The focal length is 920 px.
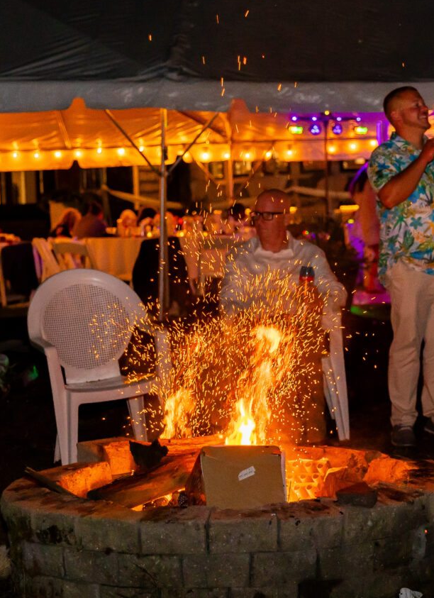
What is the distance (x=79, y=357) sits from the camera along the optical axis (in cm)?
593

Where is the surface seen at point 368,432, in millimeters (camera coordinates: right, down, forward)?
(1047, 922, 6369)

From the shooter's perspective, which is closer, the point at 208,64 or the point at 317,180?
the point at 208,64

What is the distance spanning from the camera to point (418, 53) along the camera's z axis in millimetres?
8454

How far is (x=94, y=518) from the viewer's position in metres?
3.39

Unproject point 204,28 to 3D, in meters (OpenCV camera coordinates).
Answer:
(-0.12, -2.56, 8.79)

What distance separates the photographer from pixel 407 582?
357 centimetres

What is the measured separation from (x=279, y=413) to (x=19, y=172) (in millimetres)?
22252

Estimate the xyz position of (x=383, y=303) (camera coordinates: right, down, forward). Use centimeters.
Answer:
(240, 7, 1331)

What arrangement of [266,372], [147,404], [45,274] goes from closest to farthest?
[266,372]
[147,404]
[45,274]

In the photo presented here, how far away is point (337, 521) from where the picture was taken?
3.36m

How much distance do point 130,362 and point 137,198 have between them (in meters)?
18.3

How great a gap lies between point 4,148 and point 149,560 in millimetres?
11970

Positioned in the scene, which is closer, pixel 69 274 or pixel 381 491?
pixel 381 491

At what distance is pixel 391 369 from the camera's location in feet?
19.4

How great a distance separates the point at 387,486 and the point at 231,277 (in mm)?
2709

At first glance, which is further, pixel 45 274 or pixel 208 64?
pixel 45 274

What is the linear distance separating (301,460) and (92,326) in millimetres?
2149

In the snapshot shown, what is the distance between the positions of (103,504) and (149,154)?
12.6 m

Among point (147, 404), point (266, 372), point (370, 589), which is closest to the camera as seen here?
point (370, 589)

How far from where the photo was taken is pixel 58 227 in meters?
13.9

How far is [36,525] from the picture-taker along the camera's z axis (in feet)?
11.5

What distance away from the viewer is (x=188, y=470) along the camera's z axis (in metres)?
4.11
